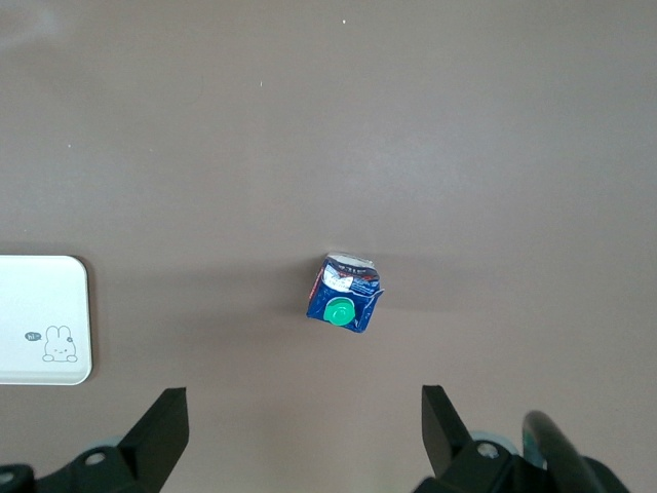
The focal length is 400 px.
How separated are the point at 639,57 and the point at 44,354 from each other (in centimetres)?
105.7

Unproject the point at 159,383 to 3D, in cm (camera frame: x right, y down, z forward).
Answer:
(-29.3, 23.1, 67.4)

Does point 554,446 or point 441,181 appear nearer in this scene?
point 554,446

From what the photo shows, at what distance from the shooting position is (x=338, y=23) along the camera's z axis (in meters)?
0.60

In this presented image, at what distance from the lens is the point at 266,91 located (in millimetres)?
617

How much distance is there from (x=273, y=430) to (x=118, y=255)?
0.39 metres

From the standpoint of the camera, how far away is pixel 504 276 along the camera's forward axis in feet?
2.08

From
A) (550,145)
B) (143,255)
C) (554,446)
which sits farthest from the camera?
(143,255)

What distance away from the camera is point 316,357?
0.66 meters

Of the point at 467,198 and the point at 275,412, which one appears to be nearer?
the point at 467,198

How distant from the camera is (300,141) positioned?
2.045ft

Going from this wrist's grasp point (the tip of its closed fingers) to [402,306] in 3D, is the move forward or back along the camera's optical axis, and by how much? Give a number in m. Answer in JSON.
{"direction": "forward", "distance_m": 0.481}

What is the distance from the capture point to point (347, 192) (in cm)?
62.9

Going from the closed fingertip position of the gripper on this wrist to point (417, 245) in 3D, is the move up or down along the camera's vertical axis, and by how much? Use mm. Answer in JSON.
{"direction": "up", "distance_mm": 63}

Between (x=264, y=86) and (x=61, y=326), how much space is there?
0.52 m

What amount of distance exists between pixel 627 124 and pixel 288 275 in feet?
1.88

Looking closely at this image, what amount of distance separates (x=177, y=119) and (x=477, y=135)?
0.47 m

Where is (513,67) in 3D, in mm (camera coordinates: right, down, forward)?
(278, -275, 599)

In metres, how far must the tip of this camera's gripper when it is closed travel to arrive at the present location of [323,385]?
0.53

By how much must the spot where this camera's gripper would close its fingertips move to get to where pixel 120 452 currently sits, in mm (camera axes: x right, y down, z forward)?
(-48, -2, -53)

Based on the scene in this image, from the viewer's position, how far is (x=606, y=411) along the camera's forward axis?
0.65 metres

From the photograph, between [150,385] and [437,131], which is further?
[150,385]

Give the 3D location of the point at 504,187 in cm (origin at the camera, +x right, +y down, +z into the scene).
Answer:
(27.1, -9.5, 61.9)

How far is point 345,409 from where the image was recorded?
2.188 feet

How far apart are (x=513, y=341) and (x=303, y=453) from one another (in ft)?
1.31

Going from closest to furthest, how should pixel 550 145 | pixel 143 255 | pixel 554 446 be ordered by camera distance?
pixel 554 446, pixel 550 145, pixel 143 255

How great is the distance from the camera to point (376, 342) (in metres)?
0.65
